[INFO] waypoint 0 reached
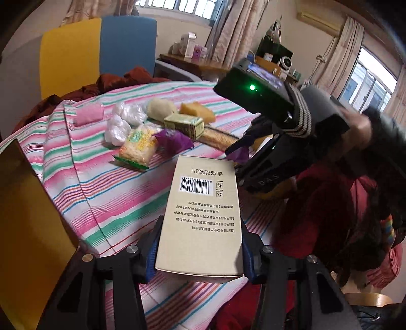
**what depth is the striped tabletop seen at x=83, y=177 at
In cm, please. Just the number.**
17.6

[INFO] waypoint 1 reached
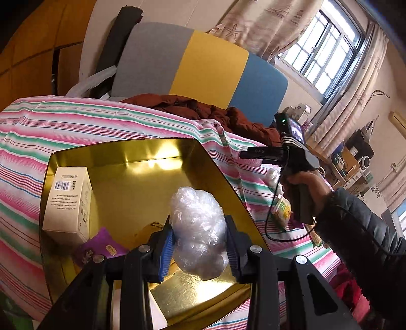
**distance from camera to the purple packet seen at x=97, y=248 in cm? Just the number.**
13.6

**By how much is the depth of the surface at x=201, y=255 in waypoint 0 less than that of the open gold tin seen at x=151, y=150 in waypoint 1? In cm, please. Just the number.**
19.1

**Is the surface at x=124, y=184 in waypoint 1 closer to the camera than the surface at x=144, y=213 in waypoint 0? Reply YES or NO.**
NO

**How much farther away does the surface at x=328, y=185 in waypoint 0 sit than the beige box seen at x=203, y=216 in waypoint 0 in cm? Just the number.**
6.3

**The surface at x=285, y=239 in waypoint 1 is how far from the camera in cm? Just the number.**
28.7

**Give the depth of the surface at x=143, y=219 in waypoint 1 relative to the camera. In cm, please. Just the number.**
21.1

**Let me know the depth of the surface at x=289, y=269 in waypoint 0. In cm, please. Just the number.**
6.1

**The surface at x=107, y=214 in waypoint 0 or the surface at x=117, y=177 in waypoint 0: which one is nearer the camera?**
surface at x=107, y=214 in waypoint 0

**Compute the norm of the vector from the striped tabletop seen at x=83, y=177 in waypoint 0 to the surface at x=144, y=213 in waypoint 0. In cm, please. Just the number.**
10.6

